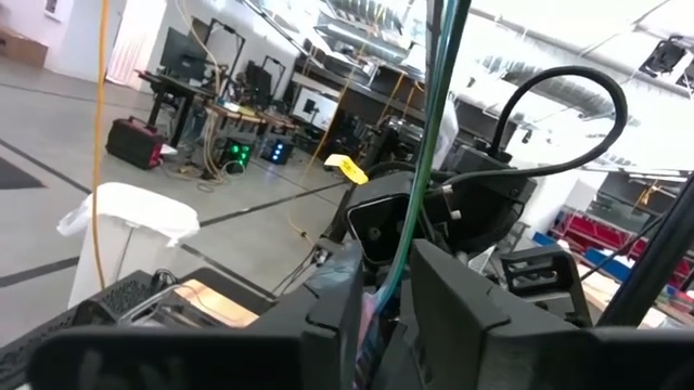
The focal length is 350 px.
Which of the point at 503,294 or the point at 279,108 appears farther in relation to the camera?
the point at 279,108

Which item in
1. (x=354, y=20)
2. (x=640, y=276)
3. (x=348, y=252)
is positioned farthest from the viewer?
(x=354, y=20)

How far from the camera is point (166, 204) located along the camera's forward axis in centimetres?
177.4

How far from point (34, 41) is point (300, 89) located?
385.5 centimetres

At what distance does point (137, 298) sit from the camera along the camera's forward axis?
111.0cm

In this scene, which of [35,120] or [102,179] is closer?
[102,179]

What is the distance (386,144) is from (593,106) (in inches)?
160.79

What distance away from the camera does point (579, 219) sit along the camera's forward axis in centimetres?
545.1

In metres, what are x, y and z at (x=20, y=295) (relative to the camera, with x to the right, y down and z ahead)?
(-1.559, 0.458, 1.646)

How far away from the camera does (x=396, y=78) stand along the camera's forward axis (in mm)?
5874

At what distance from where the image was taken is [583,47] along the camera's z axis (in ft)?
11.99

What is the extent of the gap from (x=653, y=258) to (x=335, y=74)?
5.87 metres

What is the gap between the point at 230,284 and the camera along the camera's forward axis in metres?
2.41

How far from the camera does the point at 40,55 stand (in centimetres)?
509.6

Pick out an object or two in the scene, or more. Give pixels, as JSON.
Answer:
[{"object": "teal fork", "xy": [429, 142]}]

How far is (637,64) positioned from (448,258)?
179.63 inches

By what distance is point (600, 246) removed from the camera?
5417 millimetres

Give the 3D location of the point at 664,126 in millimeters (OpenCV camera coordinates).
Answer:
(3323, -765, 3675)
